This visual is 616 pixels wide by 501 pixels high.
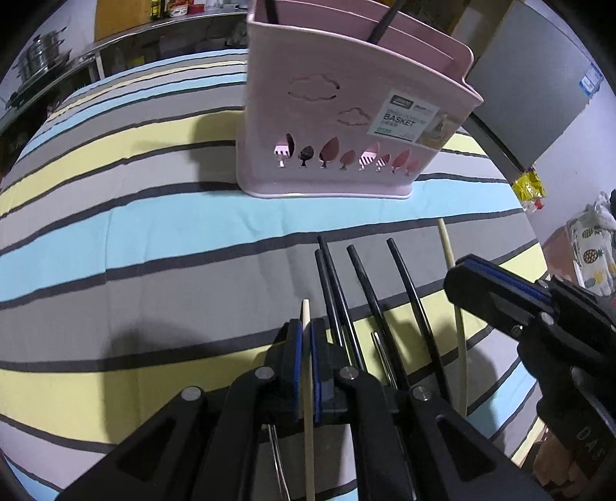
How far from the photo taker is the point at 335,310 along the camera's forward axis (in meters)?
0.130

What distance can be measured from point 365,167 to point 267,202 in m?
0.070

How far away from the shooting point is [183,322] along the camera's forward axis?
109 millimetres

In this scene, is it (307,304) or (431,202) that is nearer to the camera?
(307,304)

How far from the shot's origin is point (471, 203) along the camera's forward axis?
20.2 centimetres

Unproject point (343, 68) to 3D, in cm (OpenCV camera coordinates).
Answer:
(1.7, -8.7, 7.7)

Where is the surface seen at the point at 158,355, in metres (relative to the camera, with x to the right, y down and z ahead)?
(-0.076, 0.047, 0.099)

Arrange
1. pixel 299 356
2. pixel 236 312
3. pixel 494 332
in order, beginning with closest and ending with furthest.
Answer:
pixel 299 356 → pixel 236 312 → pixel 494 332

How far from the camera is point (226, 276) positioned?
124 mm

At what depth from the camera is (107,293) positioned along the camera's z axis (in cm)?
10.1

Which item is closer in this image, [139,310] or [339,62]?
[339,62]

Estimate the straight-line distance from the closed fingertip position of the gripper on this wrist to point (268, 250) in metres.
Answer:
0.048

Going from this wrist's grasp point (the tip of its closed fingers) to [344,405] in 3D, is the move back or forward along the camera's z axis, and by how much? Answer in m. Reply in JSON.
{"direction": "back", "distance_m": 0.064}

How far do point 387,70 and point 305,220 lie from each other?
3.99 inches

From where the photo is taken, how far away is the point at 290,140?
0.386 ft

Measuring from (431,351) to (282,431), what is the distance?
0.341ft

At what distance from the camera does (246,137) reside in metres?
0.116

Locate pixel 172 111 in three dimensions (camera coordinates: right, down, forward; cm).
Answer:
(-12.9, -14.9, 16.8)

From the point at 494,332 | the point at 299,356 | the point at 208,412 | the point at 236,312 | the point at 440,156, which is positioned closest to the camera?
the point at 208,412

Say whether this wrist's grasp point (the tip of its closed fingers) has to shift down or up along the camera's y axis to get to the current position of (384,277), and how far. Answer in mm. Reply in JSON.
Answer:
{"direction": "up", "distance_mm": 27}

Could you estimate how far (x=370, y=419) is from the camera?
55mm

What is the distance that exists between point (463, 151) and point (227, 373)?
1.206 feet

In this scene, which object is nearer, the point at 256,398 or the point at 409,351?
the point at 256,398

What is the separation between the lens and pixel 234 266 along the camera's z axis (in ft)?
0.416

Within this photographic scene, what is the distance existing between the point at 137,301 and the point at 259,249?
0.254 feet

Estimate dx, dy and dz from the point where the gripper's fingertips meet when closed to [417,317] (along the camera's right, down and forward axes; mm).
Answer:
(74, -1, 9)

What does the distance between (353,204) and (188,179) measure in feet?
0.385
